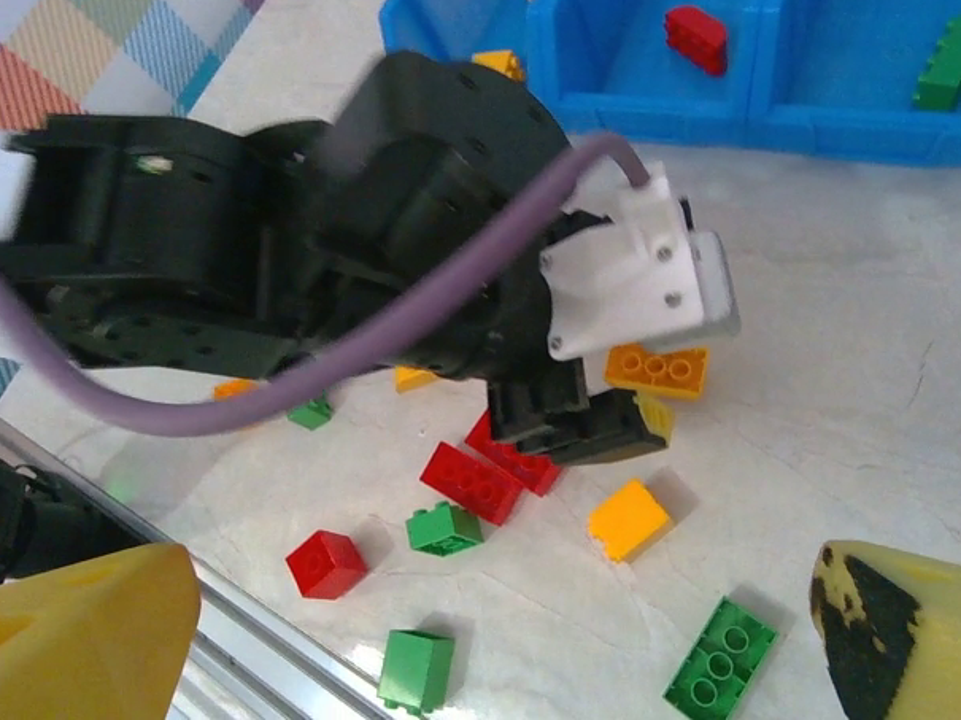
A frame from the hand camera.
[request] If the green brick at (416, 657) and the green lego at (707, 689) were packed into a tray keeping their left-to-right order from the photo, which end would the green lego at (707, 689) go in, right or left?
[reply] Right
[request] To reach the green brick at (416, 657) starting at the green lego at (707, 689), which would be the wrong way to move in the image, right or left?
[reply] Right
